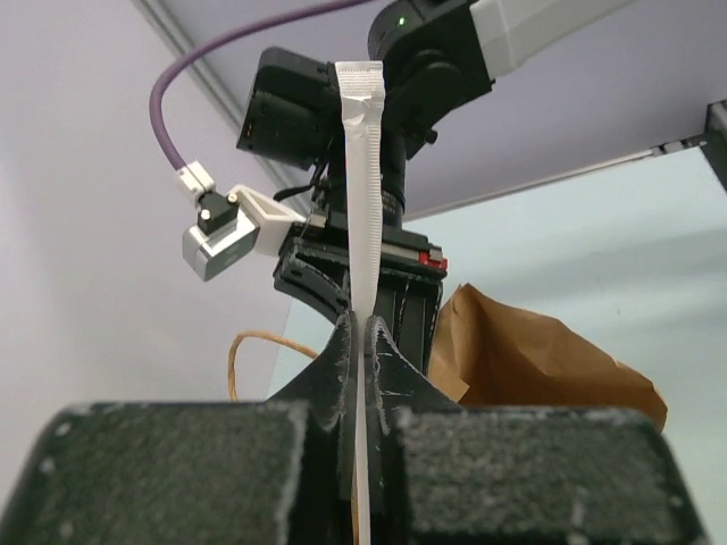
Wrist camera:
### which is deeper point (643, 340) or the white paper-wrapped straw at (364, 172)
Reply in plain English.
Between point (643, 340) and the white paper-wrapped straw at (364, 172), the more distant from the lens is point (643, 340).

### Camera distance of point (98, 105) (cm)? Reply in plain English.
Point (98, 105) has a depth from the camera of 59.0 cm.

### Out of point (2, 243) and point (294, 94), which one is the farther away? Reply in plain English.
Between point (2, 243) and point (294, 94), the more distant from the lens is point (2, 243).

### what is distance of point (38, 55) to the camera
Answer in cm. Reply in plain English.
The range from the camera to point (38, 55) is 53.7 cm.

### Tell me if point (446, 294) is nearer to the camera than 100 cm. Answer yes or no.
Yes.

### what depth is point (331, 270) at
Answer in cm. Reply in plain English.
Seen from the camera, point (331, 270) lies at a depth of 26.5 cm.

